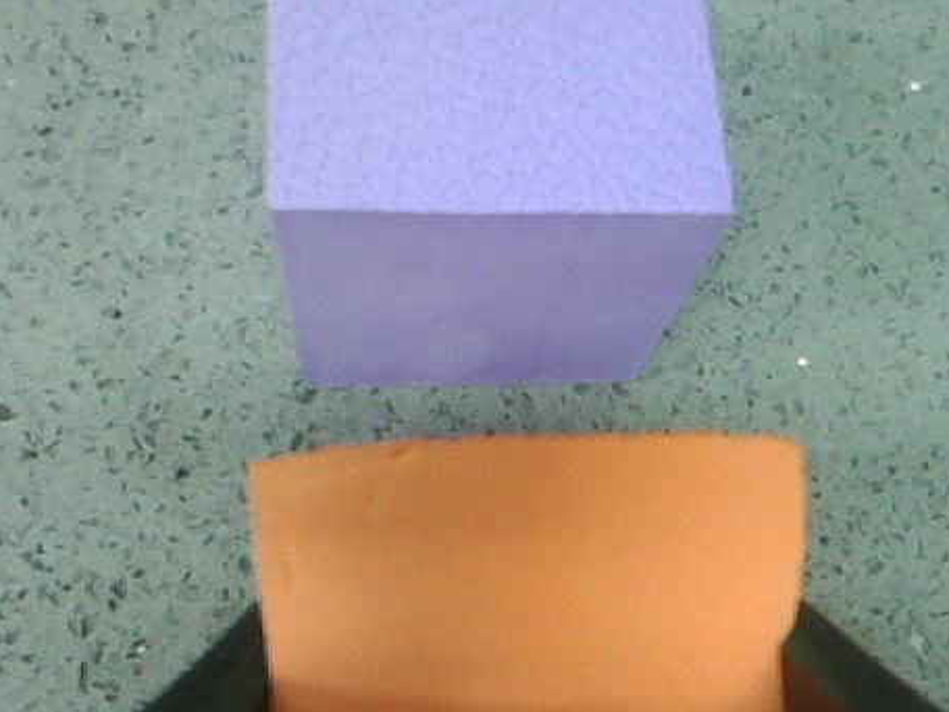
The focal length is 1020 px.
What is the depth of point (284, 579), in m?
0.098
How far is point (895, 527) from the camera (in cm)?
18.4
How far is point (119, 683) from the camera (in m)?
0.159
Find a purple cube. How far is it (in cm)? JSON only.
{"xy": [485, 165], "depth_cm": 12.6}
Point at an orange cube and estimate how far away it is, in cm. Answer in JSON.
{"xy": [529, 602], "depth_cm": 9.9}
